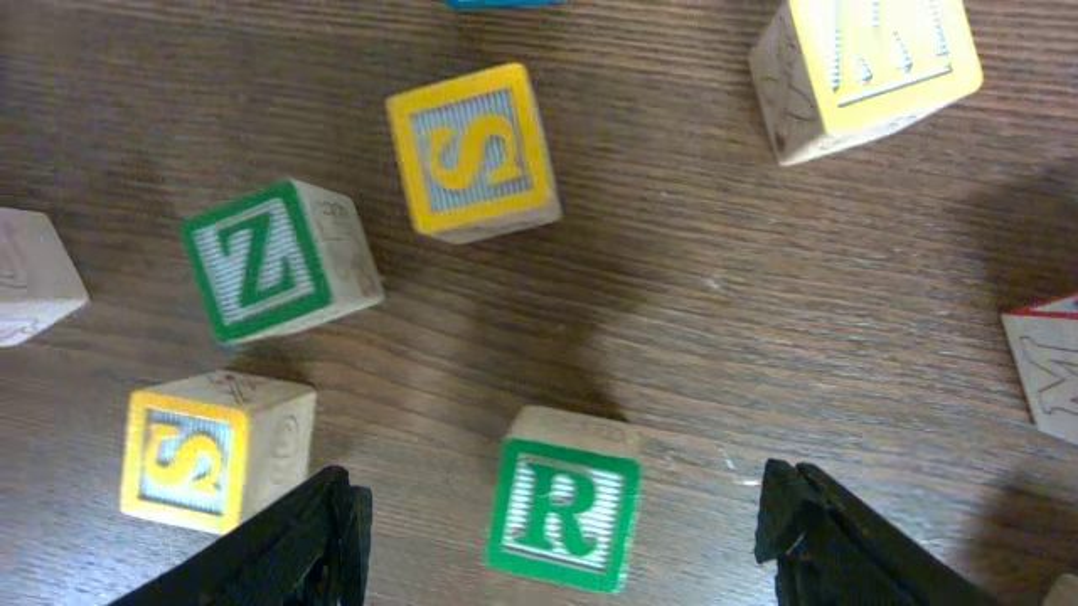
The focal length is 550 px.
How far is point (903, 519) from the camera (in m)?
0.142
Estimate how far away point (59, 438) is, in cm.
17.0
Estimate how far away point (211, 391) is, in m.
0.139
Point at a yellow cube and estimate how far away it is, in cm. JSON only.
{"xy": [477, 175], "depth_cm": 11.9}
